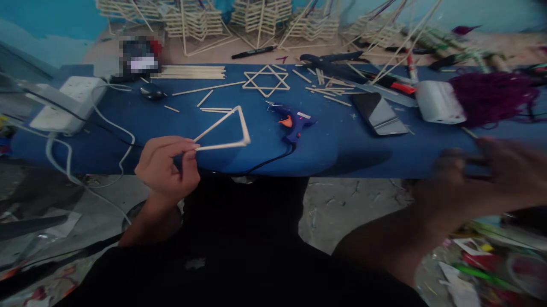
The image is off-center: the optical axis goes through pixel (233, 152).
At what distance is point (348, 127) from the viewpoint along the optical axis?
31.5 cm

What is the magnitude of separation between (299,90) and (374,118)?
0.655 feet

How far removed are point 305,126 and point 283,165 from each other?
12.5 cm

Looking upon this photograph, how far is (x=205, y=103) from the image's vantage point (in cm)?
33.1

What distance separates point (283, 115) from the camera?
32.0 centimetres

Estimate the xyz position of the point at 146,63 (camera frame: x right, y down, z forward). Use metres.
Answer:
(-0.241, -0.330, 0.382)

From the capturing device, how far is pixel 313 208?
103.6 centimetres

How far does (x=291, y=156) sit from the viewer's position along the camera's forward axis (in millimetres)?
291

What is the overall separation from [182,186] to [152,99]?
0.988ft

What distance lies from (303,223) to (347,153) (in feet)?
3.259

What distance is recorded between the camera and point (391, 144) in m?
0.303

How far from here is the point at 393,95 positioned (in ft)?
1.167

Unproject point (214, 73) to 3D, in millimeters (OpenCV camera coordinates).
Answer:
(-51, -282, 366)

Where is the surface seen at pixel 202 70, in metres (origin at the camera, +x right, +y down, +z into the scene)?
(-0.084, -0.293, 0.368)

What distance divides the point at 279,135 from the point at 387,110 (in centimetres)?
29.3

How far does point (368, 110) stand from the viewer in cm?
33.8

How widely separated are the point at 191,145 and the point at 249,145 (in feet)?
0.479

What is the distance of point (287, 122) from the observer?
299mm
